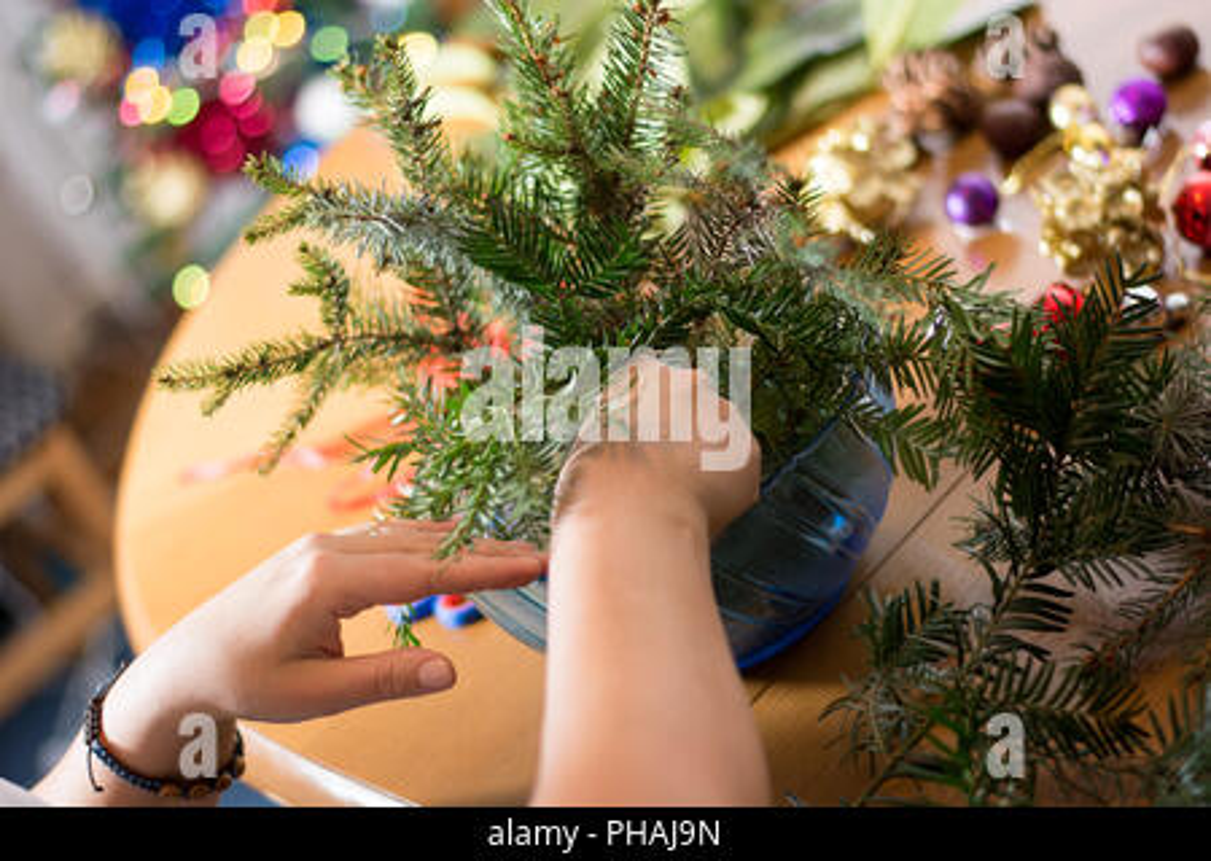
How do the pine cone at (932, 92) and the glittery ornament at (1099, 205) compare, which is closer to the camera?
=> the glittery ornament
Edge to edge, how wide is the glittery ornament at (1099, 205) in inches?
=> about 2.9 inches
Exceeds 1 inch in width: the beaded bracelet?
=> yes
I'm about to grab the pine cone at (932, 92). How wide is it in inches?
=> about 2.1 inches
What's the spatial distance between the pine cone at (932, 92) and the beaded bracelet at (141, 778) in inches?
=> about 22.7 inches
